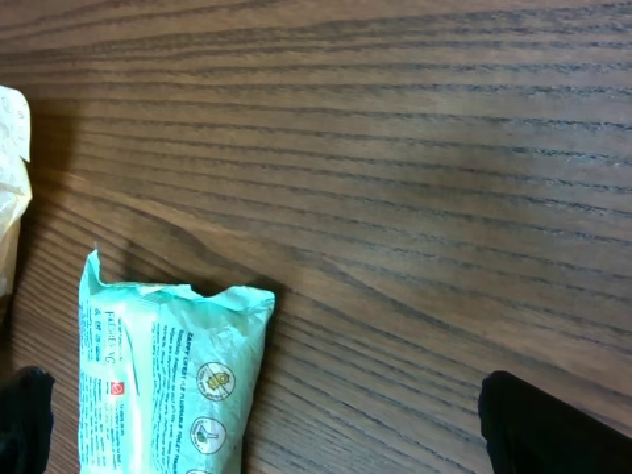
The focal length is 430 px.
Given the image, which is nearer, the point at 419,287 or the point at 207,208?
the point at 419,287

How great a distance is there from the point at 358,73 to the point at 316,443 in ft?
0.427

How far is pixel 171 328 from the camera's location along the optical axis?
139mm

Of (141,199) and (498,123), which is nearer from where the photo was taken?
(498,123)

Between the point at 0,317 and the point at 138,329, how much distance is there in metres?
0.113

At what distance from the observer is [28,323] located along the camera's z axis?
0.201m

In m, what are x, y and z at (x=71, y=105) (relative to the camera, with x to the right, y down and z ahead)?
(-0.112, -0.060, 0.185)

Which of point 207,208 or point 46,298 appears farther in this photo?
point 46,298

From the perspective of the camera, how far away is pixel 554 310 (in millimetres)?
129

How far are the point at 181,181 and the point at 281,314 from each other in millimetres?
66

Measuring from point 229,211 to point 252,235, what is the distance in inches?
0.51

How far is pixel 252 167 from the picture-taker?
15.7 centimetres

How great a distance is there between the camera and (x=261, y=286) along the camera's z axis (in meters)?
0.159

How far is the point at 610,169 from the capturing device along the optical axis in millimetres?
123

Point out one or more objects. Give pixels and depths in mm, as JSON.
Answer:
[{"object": "pack", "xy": [169, 382], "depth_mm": 141}]

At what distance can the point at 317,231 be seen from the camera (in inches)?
5.92

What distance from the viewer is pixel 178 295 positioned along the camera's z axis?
144 millimetres

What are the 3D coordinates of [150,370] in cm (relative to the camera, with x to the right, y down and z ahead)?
(-5.9, 4.8, 14.7)
